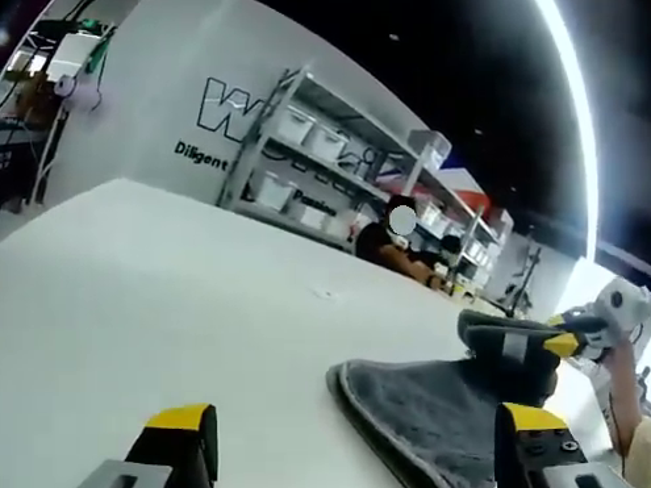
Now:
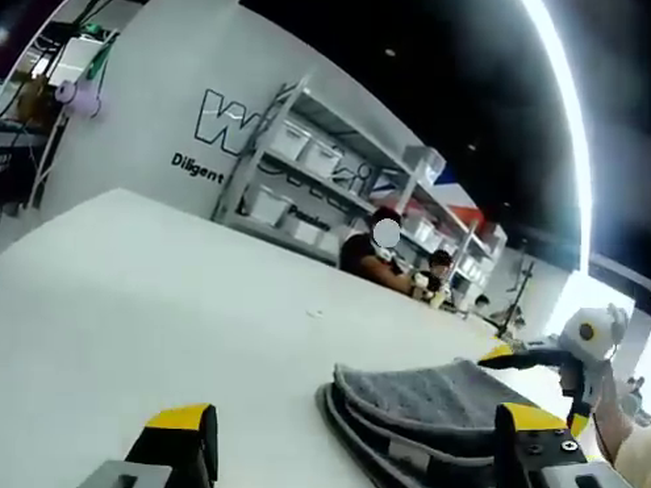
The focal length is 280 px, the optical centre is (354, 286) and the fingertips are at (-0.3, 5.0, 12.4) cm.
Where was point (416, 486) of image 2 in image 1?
[434, 471]
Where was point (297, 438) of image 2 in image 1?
[307, 428]
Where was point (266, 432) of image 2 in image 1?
[275, 419]
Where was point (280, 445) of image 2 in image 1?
[290, 433]
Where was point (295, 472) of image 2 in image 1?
[305, 462]
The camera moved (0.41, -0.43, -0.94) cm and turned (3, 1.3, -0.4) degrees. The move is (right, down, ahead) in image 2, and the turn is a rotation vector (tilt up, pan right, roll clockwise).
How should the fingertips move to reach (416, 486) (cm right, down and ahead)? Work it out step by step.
In image 1: (434, 471)
Lens distortion: too large to triangulate
Estimated depth ~ 13.4 cm
Right of the camera ~ 3.7 cm
Down from the camera ~ 12.0 cm
Offset = (right, down, depth) - fingertips = (3.7, 12.0, 13.4) - (-0.3, 5.0, 12.4) = (4.0, 7.0, 1.0) cm
Is that point where the fingertips would close? no
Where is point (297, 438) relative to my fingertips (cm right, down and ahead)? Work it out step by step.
In image 1: (307, 428)
Lens distortion: too large to triangulate
Estimated depth ~ 16.8 cm
Right of the camera ~ -3.9 cm
Down from the camera ~ 10.4 cm
Offset = (right, down, depth) - fingertips = (-3.9, 10.4, 16.8) - (-0.3, 5.0, 12.4) = (-3.6, 5.4, 4.4) cm
Is that point where the fingertips would close? no
